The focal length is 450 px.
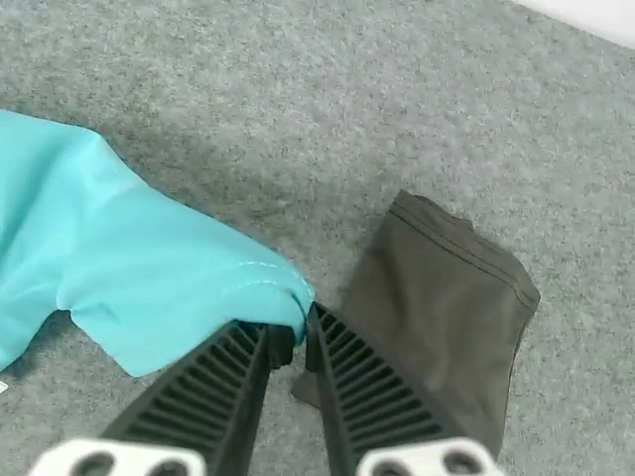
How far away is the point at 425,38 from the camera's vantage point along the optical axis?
400 millimetres

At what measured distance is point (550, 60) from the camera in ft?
1.45

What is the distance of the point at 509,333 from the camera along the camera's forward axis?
0.34 m

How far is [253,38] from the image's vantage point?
350 millimetres

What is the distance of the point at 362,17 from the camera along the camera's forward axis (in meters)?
0.38

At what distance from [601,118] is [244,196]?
368 millimetres

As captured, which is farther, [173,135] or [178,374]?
[173,135]

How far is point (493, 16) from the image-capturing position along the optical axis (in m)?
0.43

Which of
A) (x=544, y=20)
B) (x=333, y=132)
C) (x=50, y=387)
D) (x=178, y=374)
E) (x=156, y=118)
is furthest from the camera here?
(x=544, y=20)

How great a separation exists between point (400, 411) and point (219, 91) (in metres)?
0.30

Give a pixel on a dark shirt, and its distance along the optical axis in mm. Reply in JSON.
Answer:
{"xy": [437, 298], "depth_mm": 330}

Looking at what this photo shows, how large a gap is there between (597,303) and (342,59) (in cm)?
31.4

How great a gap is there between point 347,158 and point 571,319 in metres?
0.24

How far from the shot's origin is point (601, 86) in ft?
1.50

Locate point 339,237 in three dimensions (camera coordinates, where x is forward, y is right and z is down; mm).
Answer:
(343, 10, -1)

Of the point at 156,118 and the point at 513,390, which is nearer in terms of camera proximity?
the point at 156,118

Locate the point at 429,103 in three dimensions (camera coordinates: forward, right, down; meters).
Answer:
(0.389, 0.088, -0.117)

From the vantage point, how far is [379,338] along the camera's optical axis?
0.32 meters
